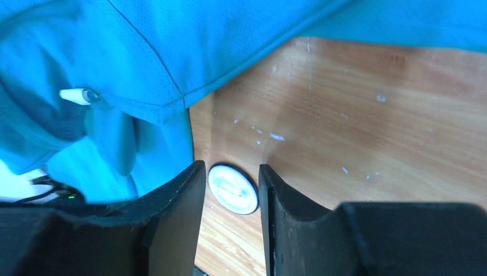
* **the garment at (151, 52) sideways distance from gripper:** left by 40 mm
* **gripper advance to level with the garment:** 31 mm
